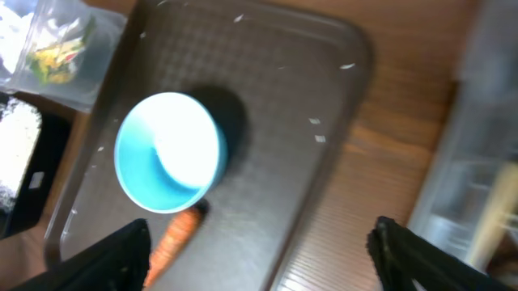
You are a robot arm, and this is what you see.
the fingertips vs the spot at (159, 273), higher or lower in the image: higher
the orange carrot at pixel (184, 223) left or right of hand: left
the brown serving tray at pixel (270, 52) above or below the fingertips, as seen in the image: above
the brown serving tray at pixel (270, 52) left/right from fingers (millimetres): right by 14
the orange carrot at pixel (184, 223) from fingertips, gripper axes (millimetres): left by 76, down by 116, forward by 140
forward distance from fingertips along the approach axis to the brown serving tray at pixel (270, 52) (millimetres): 228
